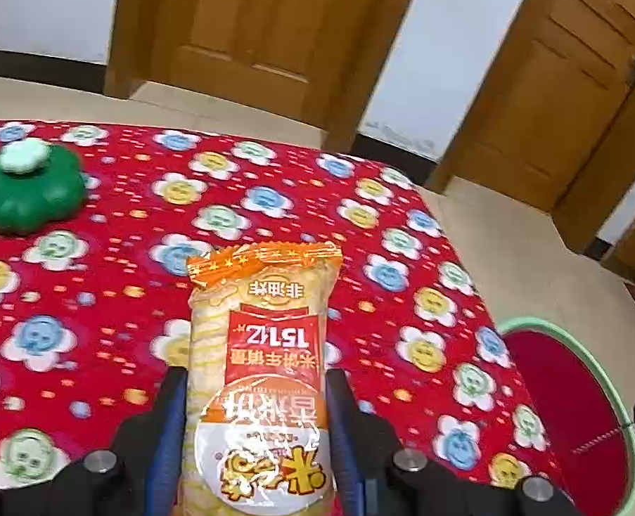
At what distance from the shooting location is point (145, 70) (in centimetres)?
155.4

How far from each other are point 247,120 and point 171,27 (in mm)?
499

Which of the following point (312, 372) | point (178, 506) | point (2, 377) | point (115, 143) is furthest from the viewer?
point (115, 143)

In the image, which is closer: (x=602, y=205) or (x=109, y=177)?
(x=109, y=177)

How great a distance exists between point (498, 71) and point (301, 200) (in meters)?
1.37

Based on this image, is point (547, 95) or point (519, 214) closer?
point (547, 95)

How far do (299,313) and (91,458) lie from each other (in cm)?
6.7

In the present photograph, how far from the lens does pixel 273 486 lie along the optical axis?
0.09m

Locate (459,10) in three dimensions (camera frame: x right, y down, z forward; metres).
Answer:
(0.503, -0.828, 1.234)

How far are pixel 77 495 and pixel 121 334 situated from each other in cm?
17.9

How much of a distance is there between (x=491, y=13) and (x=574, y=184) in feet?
3.63

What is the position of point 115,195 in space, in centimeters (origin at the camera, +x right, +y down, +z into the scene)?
(-15.2, -4.9, 30.2)

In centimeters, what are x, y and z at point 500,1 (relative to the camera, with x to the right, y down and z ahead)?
(65.2, -86.8, 119.5)

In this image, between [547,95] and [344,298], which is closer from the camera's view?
[344,298]

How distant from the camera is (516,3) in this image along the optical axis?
3.927 feet

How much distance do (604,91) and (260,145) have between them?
197.9 cm

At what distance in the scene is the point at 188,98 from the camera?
1613 millimetres

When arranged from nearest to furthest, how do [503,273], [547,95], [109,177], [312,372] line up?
[312,372]
[109,177]
[503,273]
[547,95]

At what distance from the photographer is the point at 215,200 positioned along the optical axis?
1.097ft

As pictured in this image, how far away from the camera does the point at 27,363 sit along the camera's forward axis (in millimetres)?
188

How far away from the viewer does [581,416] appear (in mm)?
424

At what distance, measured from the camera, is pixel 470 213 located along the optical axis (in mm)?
1741

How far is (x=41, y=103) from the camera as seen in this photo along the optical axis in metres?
1.30
